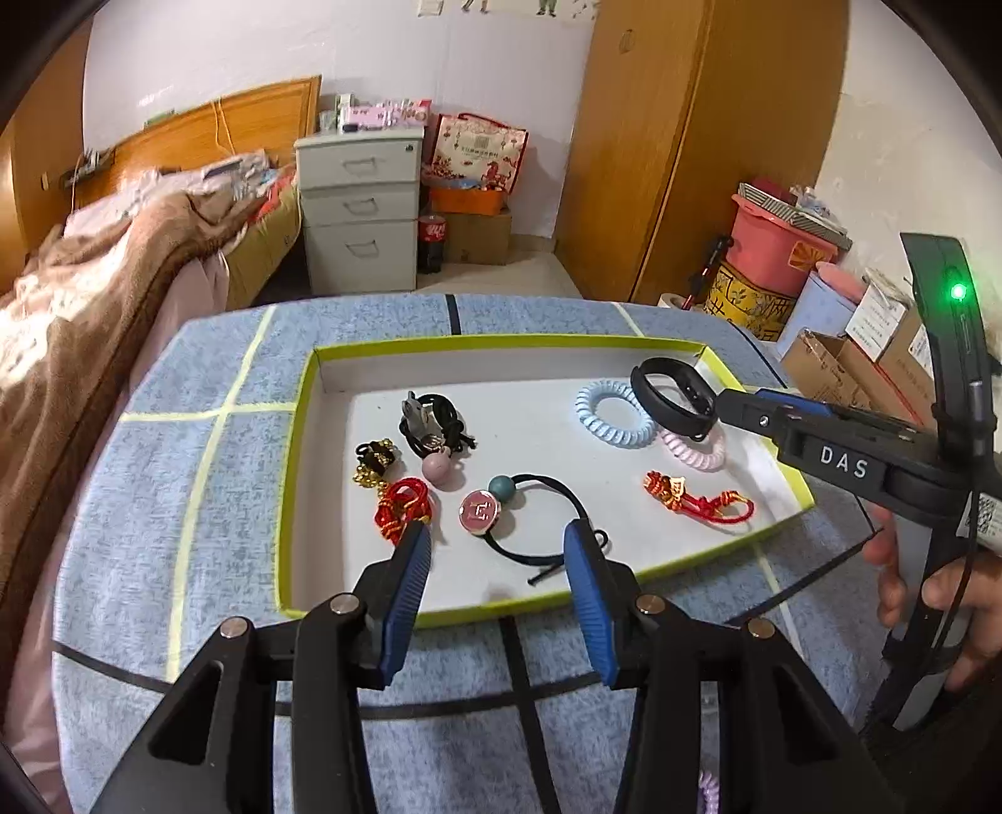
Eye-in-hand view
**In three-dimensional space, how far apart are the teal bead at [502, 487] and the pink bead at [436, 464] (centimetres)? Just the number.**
3.3

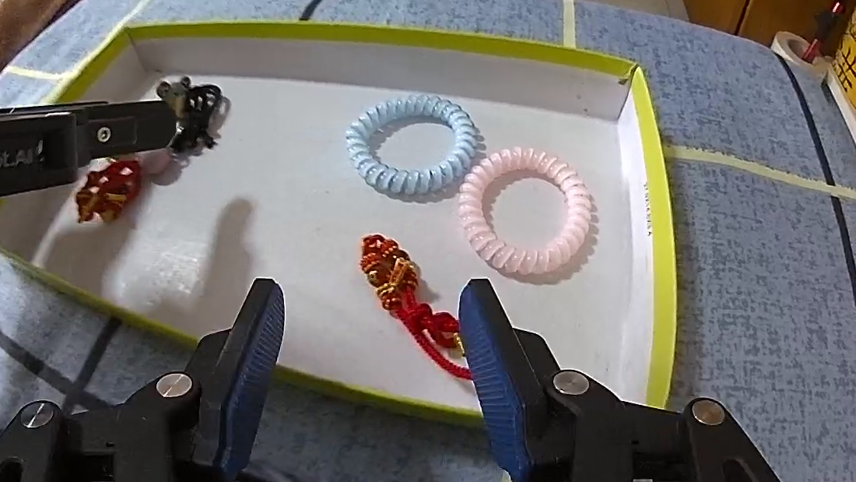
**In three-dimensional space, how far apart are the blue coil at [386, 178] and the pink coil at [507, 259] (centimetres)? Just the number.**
5.6

